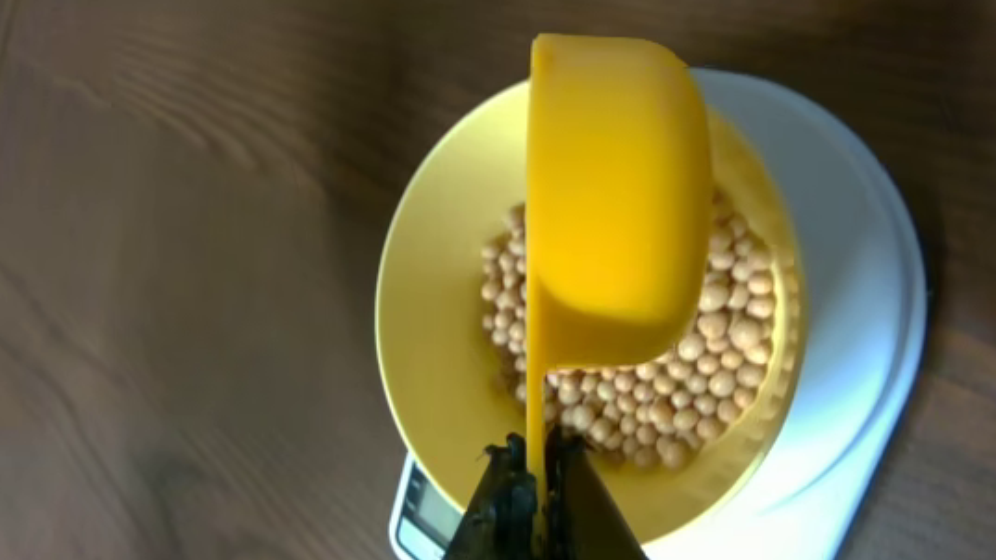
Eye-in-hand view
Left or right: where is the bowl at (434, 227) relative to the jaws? left
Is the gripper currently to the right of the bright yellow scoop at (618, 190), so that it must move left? no
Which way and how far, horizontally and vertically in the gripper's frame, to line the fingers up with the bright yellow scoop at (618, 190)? right: 1.5 cm, up: 4.5 cm
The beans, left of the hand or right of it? right
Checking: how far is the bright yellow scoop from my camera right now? about 9.3 cm
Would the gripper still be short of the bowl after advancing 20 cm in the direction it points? no
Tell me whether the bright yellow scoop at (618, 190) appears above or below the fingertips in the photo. above
